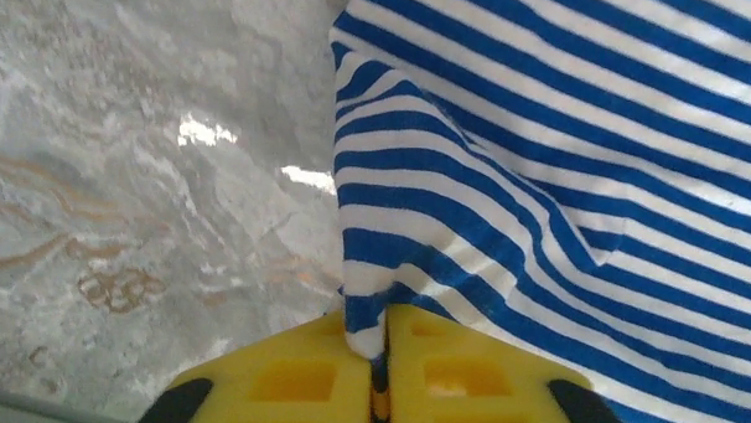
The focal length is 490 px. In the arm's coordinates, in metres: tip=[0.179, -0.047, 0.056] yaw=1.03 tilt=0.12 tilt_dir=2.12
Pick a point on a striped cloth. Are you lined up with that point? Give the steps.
Striped cloth: pixel (547, 39)
Spot straight below the gripper: (370, 219)
Gap right in the picture ≈ 0.044 m
Gap up in the picture ≈ 0.049 m
Picture right, in the arm's axes = (cos(yaw), sin(yaw)) = (cos(1.03), sin(1.03)) = (0.515, 0.857)
Picture up, in the arm's axes = (-sin(yaw), cos(yaw)) = (-0.857, 0.515)
Move = gap right · picture right + gap up · picture up = 0.044 · (0.515, 0.857) + 0.049 · (-0.857, 0.515) = (-0.019, 0.063) m
Target = tip + move = (0.179, -0.047) + (-0.019, 0.063) = (0.160, 0.016) m
Distance to move = √((-0.019)² + 0.063²) = 0.066 m
Lined up (within 0.02 m)? 0.066 ≥ 0.02, so no
